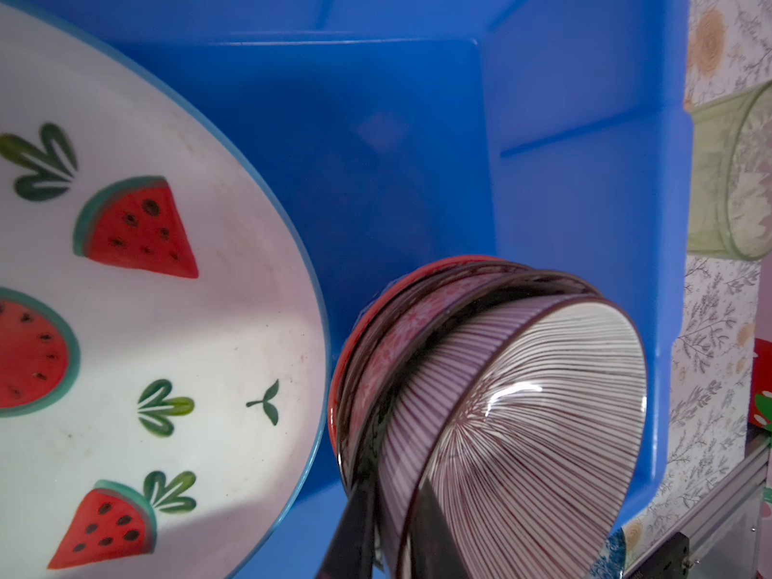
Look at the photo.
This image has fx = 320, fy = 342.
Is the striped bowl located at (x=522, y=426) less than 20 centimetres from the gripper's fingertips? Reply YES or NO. YES
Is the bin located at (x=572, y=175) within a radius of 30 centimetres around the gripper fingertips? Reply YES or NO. YES
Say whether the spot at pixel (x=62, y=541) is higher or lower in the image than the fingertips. lower
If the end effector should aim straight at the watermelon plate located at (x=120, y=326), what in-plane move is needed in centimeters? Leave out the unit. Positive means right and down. (-9.5, -3.0)
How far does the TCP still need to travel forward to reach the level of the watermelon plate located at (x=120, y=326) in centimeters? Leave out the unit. 3.8
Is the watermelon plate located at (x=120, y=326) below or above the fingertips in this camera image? above
